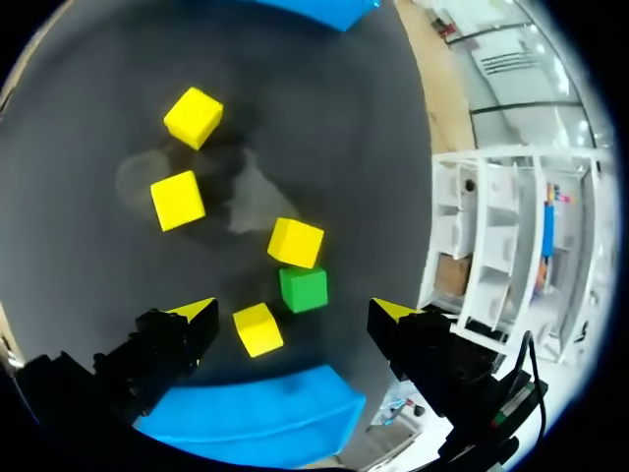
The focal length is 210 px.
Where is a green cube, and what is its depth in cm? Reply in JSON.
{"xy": [302, 290], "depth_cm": 14.9}
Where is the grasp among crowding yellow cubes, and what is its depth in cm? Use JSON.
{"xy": [179, 200], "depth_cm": 10.9}
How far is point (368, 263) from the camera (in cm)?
20.6
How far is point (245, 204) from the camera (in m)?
0.154
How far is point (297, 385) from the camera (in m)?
0.173
